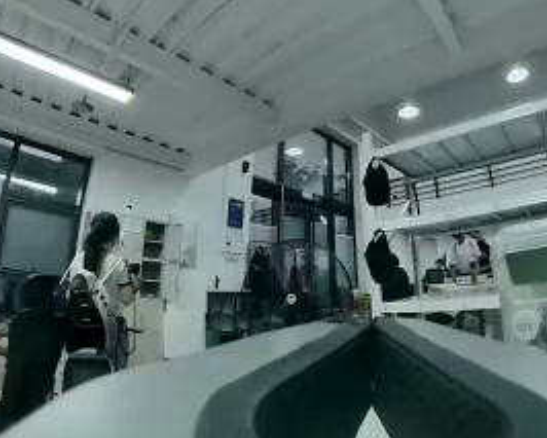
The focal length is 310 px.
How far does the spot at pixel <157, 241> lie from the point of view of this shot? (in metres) around 3.84 meters
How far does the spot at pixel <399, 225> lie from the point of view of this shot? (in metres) around 1.47 meters
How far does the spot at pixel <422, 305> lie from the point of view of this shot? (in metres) around 1.33 meters
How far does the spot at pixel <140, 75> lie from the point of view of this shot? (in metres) around 2.74 meters
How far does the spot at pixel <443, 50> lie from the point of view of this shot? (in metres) around 1.87 meters
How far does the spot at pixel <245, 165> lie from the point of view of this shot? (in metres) around 5.37 meters
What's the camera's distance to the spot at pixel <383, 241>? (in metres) around 1.49 meters
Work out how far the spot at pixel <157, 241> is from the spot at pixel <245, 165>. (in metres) around 2.13 meters
